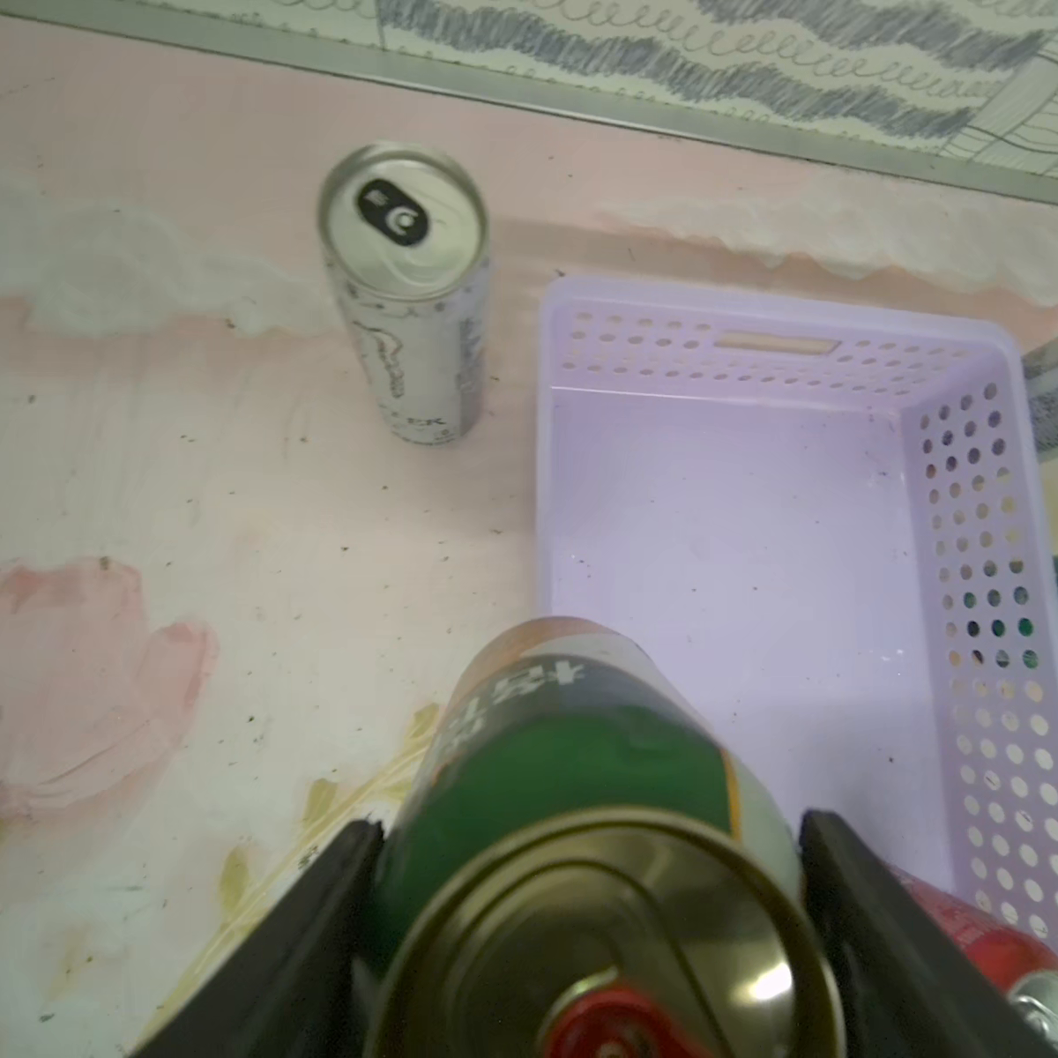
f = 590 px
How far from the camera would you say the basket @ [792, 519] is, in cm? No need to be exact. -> 36cm
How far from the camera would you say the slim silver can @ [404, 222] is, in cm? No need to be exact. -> 19cm
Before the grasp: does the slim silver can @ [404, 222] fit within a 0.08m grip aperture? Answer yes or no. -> yes
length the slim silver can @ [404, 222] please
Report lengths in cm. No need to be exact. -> 13cm
